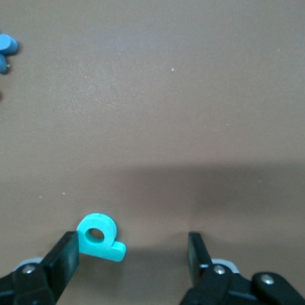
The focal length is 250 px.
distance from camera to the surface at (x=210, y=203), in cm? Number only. 15.2
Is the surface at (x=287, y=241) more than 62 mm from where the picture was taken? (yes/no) yes
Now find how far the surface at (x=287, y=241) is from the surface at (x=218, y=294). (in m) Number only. 0.083
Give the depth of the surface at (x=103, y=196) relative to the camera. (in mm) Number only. 155
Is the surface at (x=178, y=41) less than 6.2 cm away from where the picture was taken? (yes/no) no
